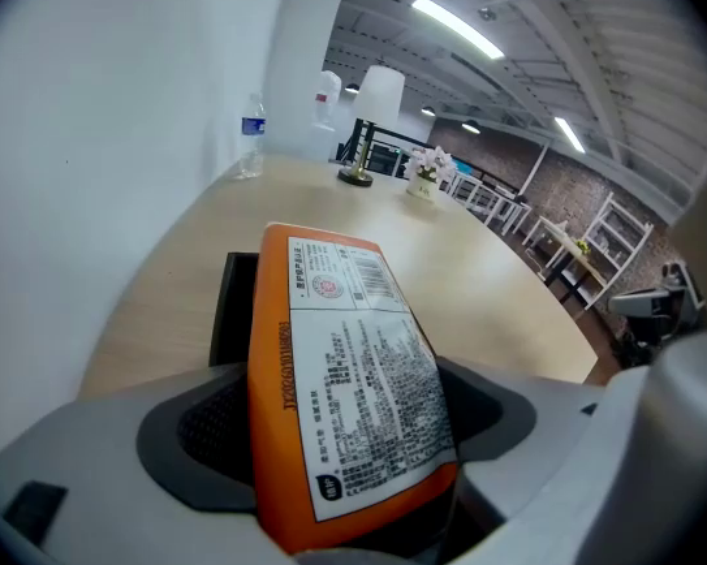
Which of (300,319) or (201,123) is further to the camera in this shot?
(201,123)

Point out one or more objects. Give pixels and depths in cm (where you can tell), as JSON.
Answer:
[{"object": "container", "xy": [236, 310]}, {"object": "orange tissue pack", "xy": [349, 383], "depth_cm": 6.5}]

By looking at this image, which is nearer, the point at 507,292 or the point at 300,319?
the point at 300,319

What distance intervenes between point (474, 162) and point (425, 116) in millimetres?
2291

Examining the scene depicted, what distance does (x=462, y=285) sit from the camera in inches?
14.08

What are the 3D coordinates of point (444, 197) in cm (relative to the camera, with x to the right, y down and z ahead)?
(46.7, -42.9, 90.3)

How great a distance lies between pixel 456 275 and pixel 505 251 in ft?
1.352

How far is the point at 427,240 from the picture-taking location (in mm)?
461

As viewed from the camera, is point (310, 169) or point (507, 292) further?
point (310, 169)

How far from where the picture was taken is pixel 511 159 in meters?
4.235

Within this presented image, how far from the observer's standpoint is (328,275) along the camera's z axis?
3.74 inches

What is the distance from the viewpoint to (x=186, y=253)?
0.223 metres

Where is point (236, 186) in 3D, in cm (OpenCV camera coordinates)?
(-28.5, -23.2, 40.2)

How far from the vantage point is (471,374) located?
0.066 meters

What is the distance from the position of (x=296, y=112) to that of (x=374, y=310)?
47.06 inches

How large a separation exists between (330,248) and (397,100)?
2.128 feet

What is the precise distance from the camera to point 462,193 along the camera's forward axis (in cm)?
401.1

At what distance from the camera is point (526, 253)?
363.7 cm
